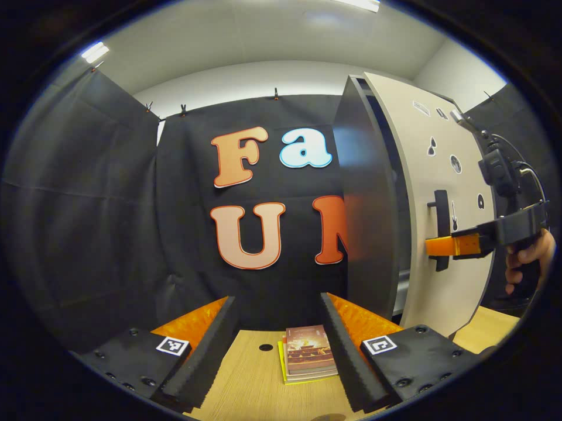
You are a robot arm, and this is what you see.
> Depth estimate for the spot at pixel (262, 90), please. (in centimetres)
93.7 cm, roughly.
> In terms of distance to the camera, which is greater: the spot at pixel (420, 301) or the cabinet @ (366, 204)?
The cabinet @ (366, 204), it's more distant.
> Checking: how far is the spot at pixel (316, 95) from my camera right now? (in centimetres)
About 87.2 cm from the camera.
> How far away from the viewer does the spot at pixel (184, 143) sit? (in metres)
Maybe 0.828 m.
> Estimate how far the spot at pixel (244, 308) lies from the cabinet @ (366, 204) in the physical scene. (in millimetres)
Roughly 713 mm in a straight line.
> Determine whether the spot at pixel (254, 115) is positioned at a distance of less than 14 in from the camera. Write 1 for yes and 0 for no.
0
